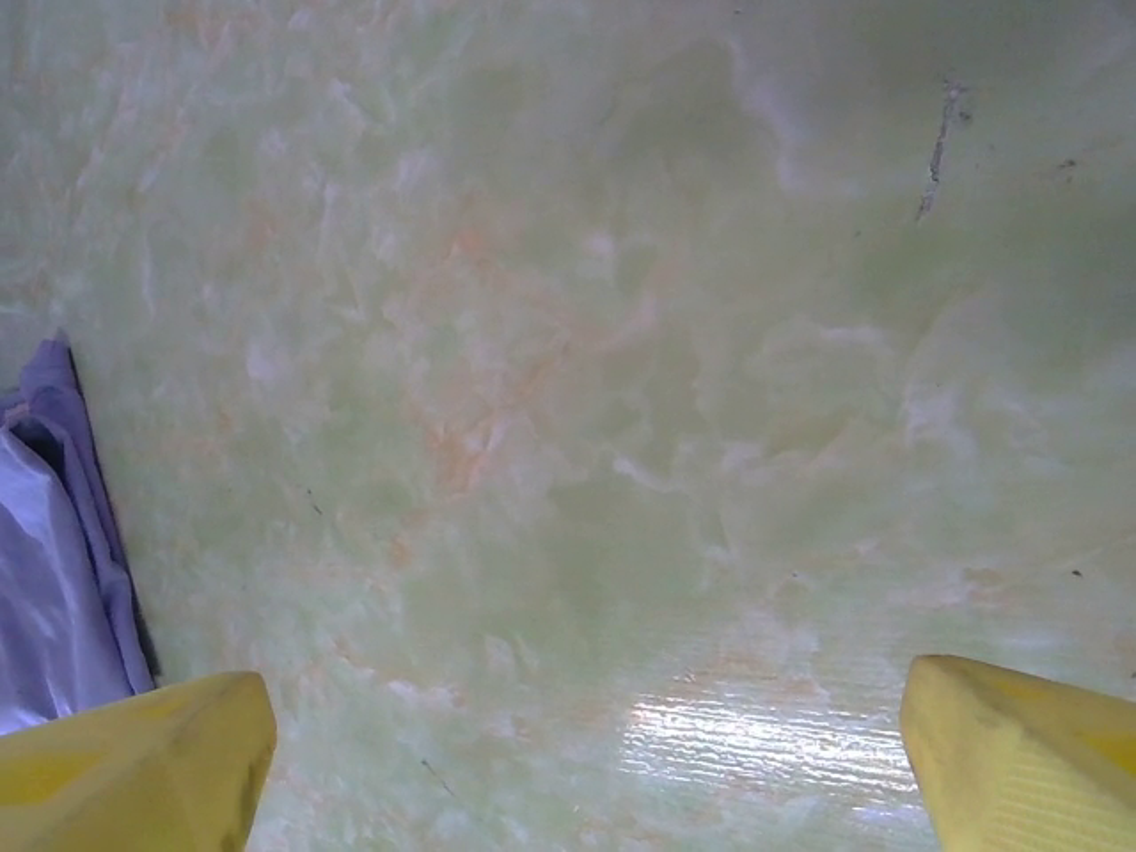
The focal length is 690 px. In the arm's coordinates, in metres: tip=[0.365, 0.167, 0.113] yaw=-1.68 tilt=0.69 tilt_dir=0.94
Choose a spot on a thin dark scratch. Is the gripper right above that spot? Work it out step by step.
Thin dark scratch: pixel (936, 151)
Going straight down, the gripper lands at: (812, 531)
Offset right in the picture ≈ 0.026 m
Offset up in the picture ≈ 0.086 m
Picture right, in the arm's axes = (cos(yaw), sin(yaw)) = (cos(-1.68), sin(-1.68)) = (-0.109, -0.994)
Picture up, in the arm's axes = (-sin(yaw), cos(yaw)) = (0.994, -0.109)
Move = offset right × picture right + offset up × picture up = 0.026 × (-0.109, -0.994) + 0.086 × (0.994, -0.109) = (0.083, -0.035) m
Goal = tip + move = (0.365, 0.167) + (0.083, -0.035) = (0.448, 0.132) m
Distance to move = √(0.083² + (-0.035)²) = 0.090 m
Lined up (within 0.02 m)? 0.090 ≥ 0.02, so no
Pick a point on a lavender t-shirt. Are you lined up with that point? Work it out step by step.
Lavender t-shirt: pixel (52, 568)
Going straight down, the gripper lands at: (812, 531)
Offset right in the picture ≈ -0.438 m
Offset up in the picture ≈ -0.075 m
Picture right, in the arm's axes = (cos(yaw), sin(yaw)) = (cos(-1.68), sin(-1.68)) = (-0.109, -0.994)
Picture up, in the arm's axes = (-sin(yaw), cos(yaw)) = (0.994, -0.109)
Move = offset right × picture right + offset up × picture up = -0.438 × (-0.109, -0.994) + (-0.075) × (0.994, -0.109) = (-0.027, 0.444) m
Goal = tip + move = (0.365, 0.167) + (-0.027, 0.444) = (0.338, 0.611) m
Distance to move = √((-0.027)² + 0.444²) = 0.445 m
Lined up (within 0.02 m)? 0.445 ≥ 0.02, so no
